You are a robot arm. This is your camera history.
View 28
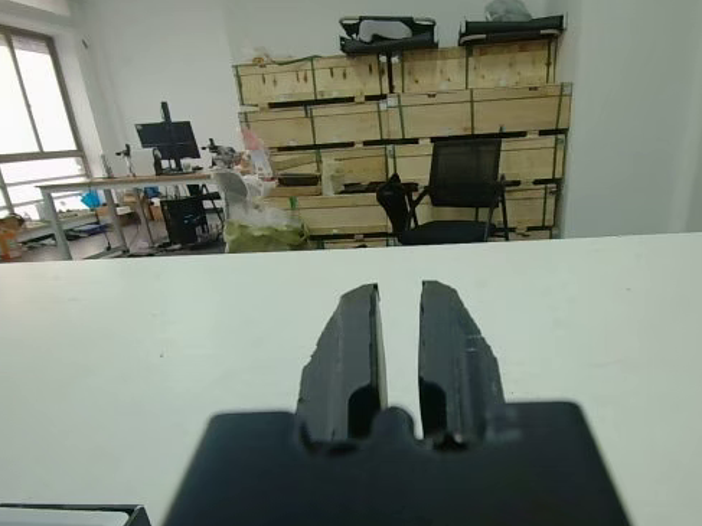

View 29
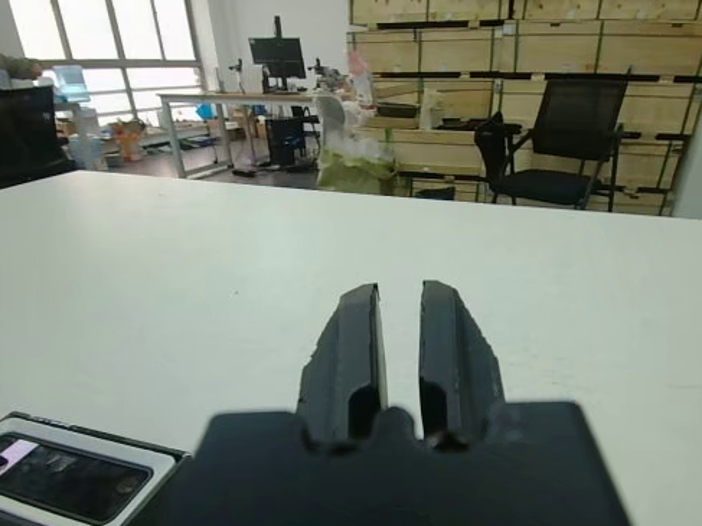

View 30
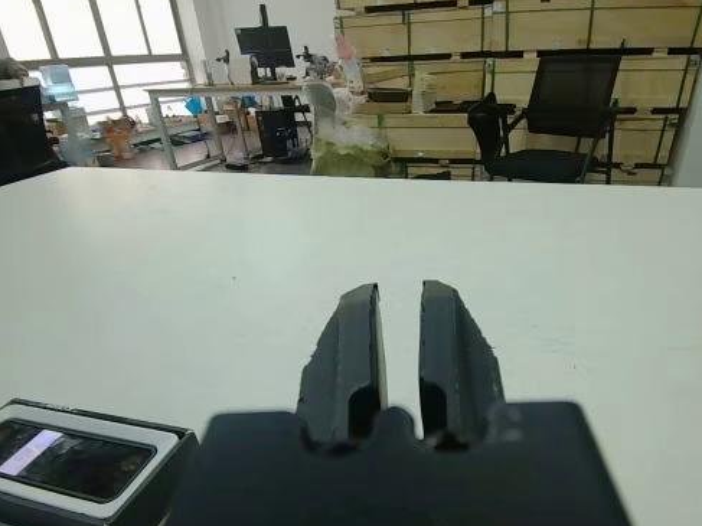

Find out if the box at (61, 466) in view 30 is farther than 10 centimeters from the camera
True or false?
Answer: True.
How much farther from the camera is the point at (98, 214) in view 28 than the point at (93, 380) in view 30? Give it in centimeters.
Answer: 450 centimeters.
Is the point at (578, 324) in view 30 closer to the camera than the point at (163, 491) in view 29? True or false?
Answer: False.
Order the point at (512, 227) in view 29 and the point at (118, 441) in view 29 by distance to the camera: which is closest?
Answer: The point at (118, 441) in view 29.
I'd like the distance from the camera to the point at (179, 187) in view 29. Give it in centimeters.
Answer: 78 centimeters.
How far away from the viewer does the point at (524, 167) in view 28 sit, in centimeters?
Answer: 282 centimeters.
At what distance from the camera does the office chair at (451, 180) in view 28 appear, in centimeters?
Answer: 266 centimeters.
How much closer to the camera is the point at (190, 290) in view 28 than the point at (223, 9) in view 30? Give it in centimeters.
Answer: 398 centimeters.
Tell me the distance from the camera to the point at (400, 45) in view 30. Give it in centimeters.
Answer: 322 centimeters.
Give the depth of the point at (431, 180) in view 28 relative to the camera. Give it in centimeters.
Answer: 275 centimeters.
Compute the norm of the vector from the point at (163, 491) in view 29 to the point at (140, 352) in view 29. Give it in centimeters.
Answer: 16 centimeters.
